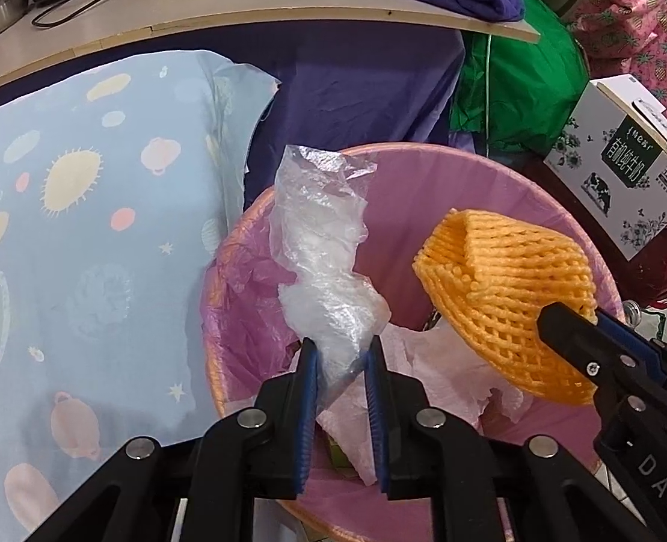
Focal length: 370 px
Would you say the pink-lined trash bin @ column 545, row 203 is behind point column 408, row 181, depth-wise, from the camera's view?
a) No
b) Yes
a

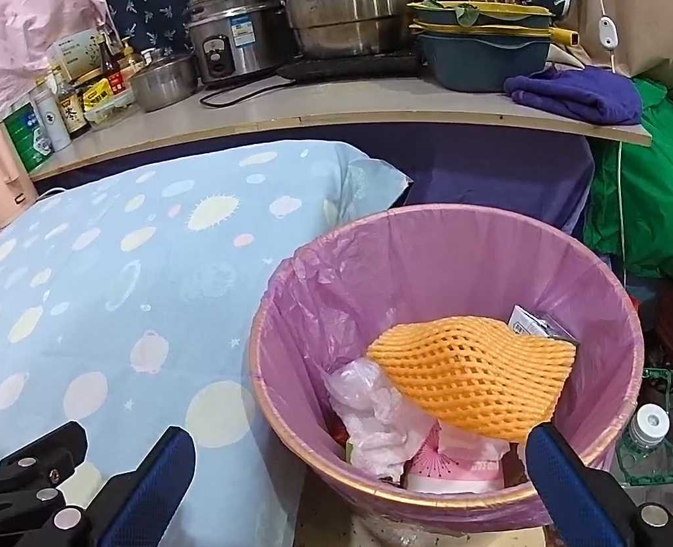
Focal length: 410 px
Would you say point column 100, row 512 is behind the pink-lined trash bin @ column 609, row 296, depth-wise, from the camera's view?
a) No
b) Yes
a

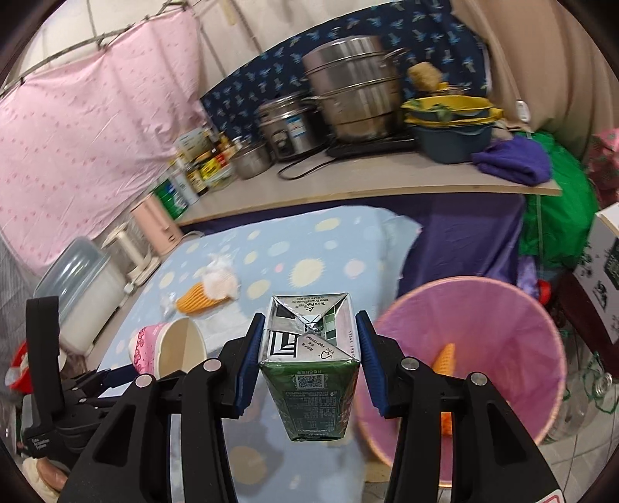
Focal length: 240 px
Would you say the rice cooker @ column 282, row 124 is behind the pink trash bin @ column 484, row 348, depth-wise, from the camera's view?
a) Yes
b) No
a

